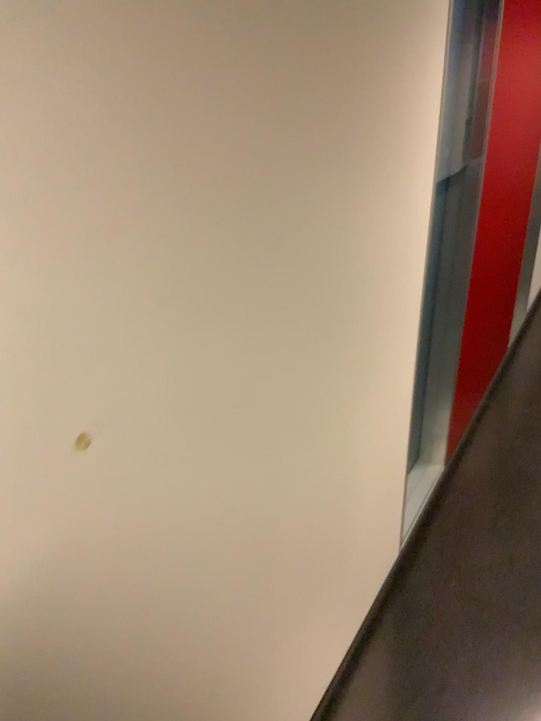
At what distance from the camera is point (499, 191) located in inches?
78.7

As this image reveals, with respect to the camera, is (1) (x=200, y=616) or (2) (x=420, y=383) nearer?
(1) (x=200, y=616)

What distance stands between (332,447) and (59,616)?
62 cm

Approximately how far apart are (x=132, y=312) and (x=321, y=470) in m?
0.60

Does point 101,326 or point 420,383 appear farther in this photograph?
point 420,383

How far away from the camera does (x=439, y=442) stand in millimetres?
2021

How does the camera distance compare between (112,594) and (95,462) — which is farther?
(112,594)

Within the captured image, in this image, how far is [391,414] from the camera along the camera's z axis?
54.9 inches

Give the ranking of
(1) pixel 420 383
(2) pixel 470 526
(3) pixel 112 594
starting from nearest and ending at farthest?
(3) pixel 112 594
(1) pixel 420 383
(2) pixel 470 526

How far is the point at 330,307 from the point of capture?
94 centimetres

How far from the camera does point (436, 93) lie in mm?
1177

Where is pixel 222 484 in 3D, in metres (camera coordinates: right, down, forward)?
(-0.06, 0.17, 0.76)

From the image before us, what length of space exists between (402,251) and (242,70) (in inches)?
26.4

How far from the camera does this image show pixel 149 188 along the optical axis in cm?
54

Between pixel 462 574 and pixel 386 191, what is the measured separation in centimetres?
122

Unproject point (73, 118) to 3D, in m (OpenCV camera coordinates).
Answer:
(-0.15, -0.18, 0.45)

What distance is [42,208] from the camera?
17.4 inches

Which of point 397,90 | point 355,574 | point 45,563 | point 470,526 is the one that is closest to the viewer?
point 45,563

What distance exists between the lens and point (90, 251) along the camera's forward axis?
1.62 ft

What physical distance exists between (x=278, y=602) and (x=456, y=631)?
807mm

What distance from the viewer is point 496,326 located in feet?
7.98

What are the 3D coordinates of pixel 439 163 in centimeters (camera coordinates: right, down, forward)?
(45, -50, 161)

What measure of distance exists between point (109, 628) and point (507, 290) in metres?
2.07
